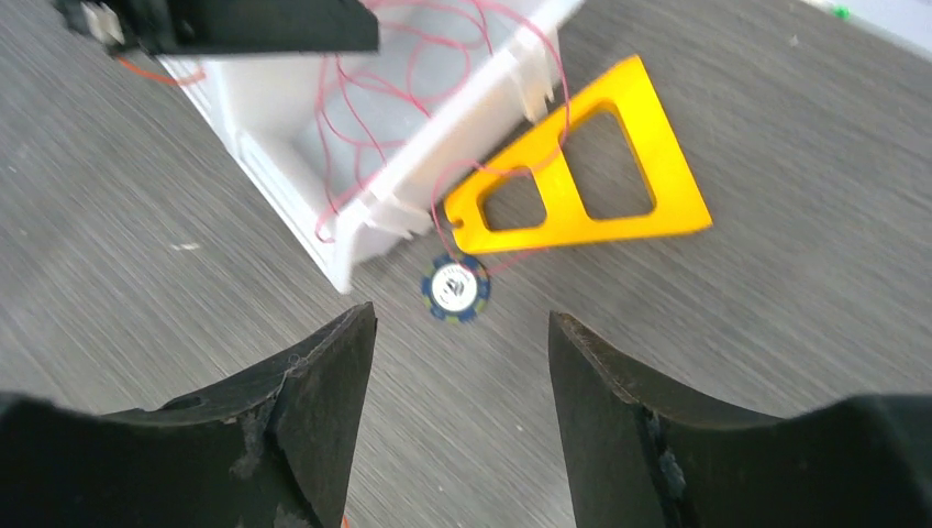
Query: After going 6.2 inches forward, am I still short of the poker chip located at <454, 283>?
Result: no
